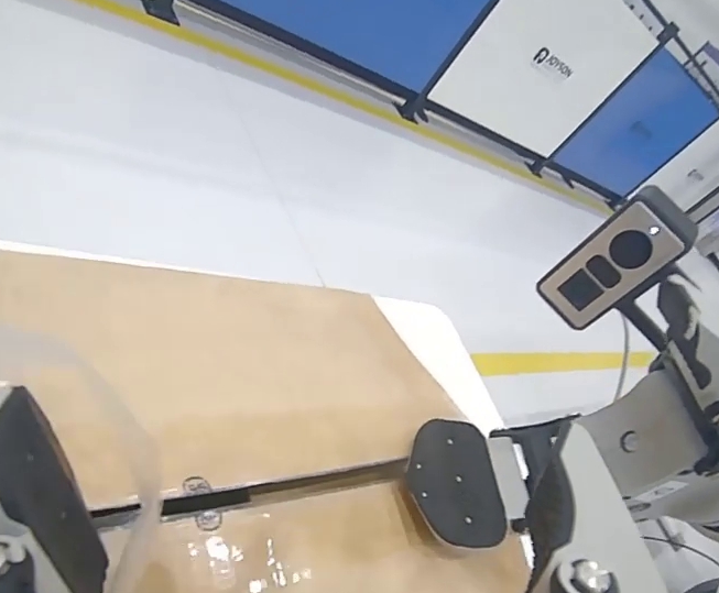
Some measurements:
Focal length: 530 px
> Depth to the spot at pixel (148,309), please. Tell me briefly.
From the viewpoint of this photo, the spot at pixel (148,309) is 22.1 centimeters away.
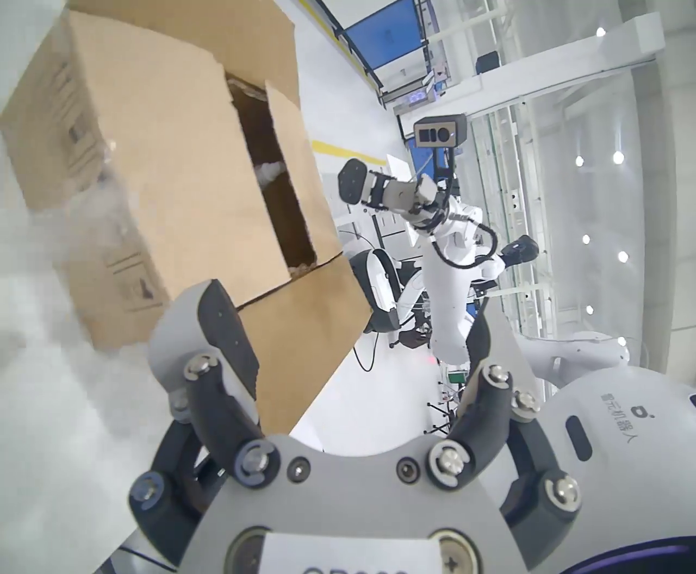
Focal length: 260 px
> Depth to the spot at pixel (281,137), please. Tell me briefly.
From the viewpoint of this photo, the spot at pixel (281,137) is 32.7 centimeters away.
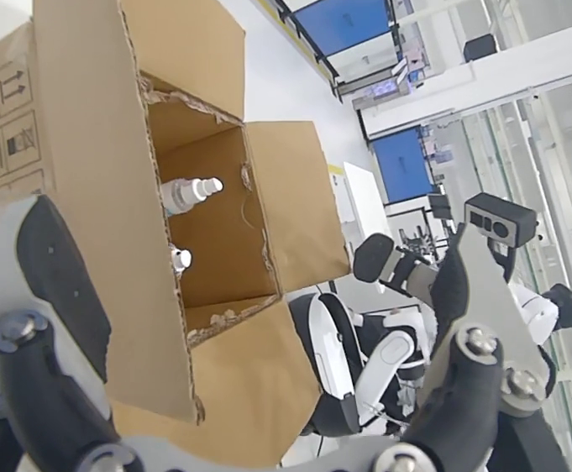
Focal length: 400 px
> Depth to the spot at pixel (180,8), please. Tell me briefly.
From the viewpoint of this photo, the spot at pixel (180,8) is 36.8 centimeters away.
